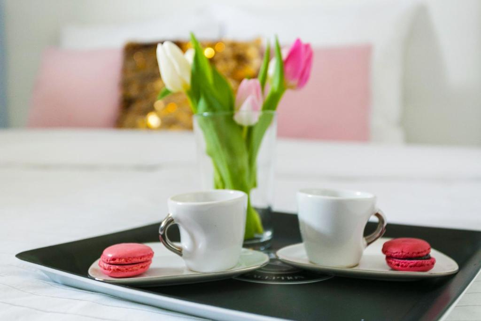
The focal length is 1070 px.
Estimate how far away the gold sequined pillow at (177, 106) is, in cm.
237.3
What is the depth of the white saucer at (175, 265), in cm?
86.1
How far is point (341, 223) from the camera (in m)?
0.893
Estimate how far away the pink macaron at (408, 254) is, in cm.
86.8
